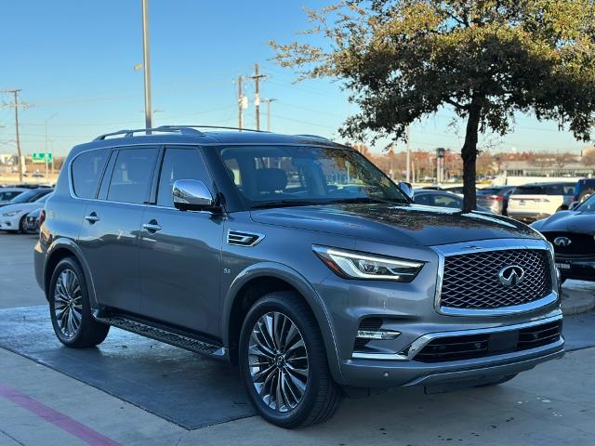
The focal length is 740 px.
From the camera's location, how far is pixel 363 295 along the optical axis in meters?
4.27

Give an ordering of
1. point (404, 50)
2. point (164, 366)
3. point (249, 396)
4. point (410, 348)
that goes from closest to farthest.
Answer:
point (410, 348)
point (249, 396)
point (164, 366)
point (404, 50)

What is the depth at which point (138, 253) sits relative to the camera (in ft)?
19.7

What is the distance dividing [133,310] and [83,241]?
100cm

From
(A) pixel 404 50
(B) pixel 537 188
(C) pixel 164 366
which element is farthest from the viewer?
(B) pixel 537 188

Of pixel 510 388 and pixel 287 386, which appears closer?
pixel 287 386

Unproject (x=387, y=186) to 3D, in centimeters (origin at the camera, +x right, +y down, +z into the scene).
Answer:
(76, -31, 630)

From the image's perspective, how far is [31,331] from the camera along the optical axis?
310 inches

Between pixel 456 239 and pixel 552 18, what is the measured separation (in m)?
6.02

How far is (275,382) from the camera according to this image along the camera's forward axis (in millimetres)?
4855

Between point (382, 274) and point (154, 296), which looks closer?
point (382, 274)

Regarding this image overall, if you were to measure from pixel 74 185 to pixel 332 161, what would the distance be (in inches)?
109

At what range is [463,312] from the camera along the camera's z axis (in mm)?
4336

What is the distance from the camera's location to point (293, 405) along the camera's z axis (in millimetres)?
4730

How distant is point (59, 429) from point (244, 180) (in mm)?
2121

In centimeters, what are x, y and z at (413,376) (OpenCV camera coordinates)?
(66, 88, 423)

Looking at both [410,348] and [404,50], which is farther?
[404,50]

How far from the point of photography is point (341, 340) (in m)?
4.33

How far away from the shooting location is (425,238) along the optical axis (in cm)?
440

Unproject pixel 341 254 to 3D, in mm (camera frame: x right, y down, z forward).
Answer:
(263, 186, 4414)

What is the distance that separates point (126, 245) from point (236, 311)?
4.83 feet

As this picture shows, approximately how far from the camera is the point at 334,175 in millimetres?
5941

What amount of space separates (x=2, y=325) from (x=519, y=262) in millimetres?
5899
